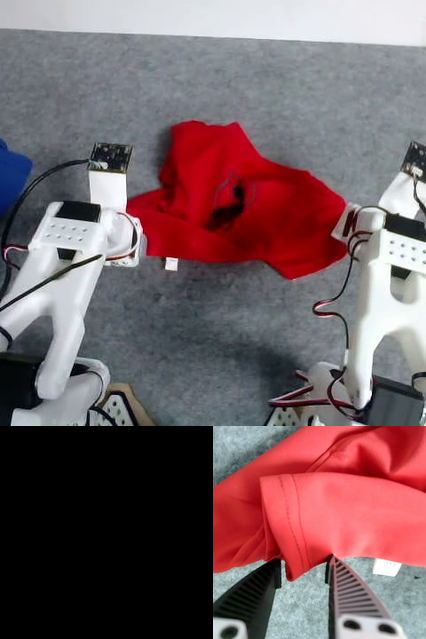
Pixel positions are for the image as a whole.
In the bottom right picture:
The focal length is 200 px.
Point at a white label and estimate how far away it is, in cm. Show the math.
Location: (387, 567)
Endpoints: (373, 566), (398, 570)
Span in pixels = sqrt((398 - 373)**2 + (570 - 566)**2) = 25 px
Real span ~ 1.8 cm
Distance = focal length * real span / span in pixels = 200 * 1.8 / 25 = 14.4 cm
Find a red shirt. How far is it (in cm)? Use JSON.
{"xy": [335, 511], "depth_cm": 11.8}
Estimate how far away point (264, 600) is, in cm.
9.5
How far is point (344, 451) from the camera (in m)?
0.116
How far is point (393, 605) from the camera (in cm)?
15.1
